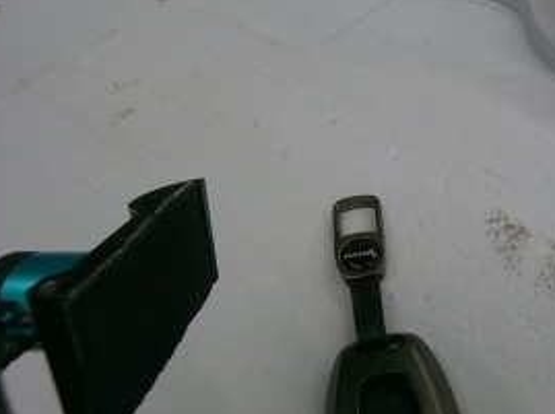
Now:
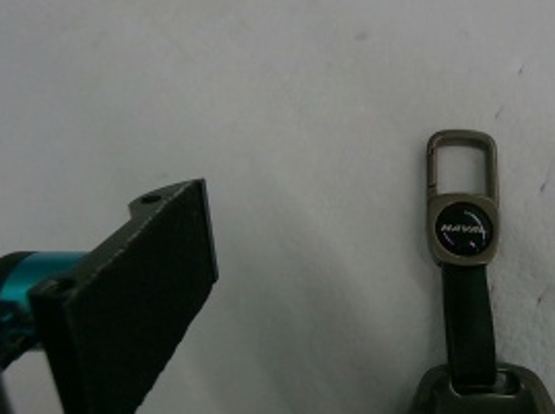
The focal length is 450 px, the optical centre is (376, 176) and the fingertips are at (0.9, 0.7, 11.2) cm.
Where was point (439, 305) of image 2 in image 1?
[350, 310]
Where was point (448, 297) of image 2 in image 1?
[355, 302]
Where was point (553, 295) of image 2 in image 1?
[435, 292]
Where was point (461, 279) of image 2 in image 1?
[361, 286]
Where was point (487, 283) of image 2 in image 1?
[384, 290]
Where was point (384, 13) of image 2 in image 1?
[300, 138]
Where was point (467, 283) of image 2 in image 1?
[366, 288]
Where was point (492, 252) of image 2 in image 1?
[381, 265]
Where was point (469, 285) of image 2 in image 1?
[367, 289]
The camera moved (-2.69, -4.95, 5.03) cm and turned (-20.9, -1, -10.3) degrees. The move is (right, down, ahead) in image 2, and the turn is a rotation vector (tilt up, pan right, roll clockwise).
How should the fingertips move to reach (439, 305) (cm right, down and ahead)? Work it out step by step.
In image 1: (350, 310)
Lens distortion: small
With the camera's turn undone = (350, 310) rotated by (20.9, 1, 10.3) degrees = (351, 137)
Disparity in y = 137 - 305 = -168 px
Pixels from centre = 137 - 176 = -39 px
Depth = (focal length × move down - pixels from centre × move ahead) / disparity = (450 × (-4.95) - (-39) × 5.03) / (-168) = (-2227.5 - (-196.17)) / (-168) = -2031.33 / (-168) = 12.1 cm
Right of the camera = (x - centre x) × depth / focal length = (439 - 376) × 12.1 / 450 = 1.7 cm
Down from the camera = (y - centre y) × depth / focal length = (305 - 176) × 12.1 / 450 = 3.5 cm
From the fingertips = (right, down, depth) - fingertips = (1.7, 3.5, 12.1) - (0.9, 0.7, 11.2) = (0.8, 2.8, 0.9) cm
If I closed now, would that point be between the fingertips? no
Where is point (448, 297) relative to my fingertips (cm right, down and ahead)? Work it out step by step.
In image 1: (355, 302)
Lens distortion: small
With the camera's turn undone = (355, 302) rotated by (20.9, 1, 10.3) degrees = (357, 131)
Disparity in y = 131 - 297 = -166 px
Pixels from centre = 131 - 176 = -45 px
Depth = (focal length × move down - pixels from centre × move ahead) / disparity = (450 × (-4.95) - (-45) × 5.03) / (-166) = (-2227.5 - (-226.35)) / (-166) = -2001.15 / (-166) = 12.1 cm
Right of the camera = (x - centre x) × depth / focal length = (448 - 376) × 12.1 / 450 = 1.9 cm
Down from the camera = (y - centre y) × depth / focal length = (297 - 176) × 12.1 / 450 = 3.3 cm
From the fingertips = (right, down, depth) - fingertips = (1.9, 3.3, 12.1) - (0.9, 0.7, 11.2) = (1.0, 2.6, 0.9) cm
If I closed now, would that point be between the fingertips? no
